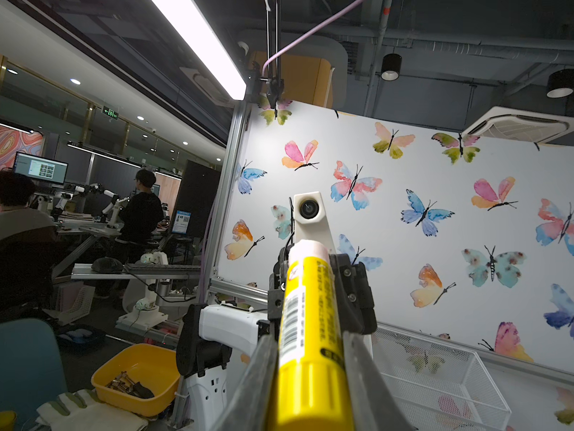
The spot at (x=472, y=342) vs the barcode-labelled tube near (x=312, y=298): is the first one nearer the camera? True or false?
False
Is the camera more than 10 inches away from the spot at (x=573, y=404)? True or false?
True
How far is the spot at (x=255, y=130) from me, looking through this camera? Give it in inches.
28.4 inches
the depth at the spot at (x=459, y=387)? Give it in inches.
22.6 inches
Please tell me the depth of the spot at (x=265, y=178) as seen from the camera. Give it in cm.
71.9 centimetres
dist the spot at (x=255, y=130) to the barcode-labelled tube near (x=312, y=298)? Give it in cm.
68.9 centimetres
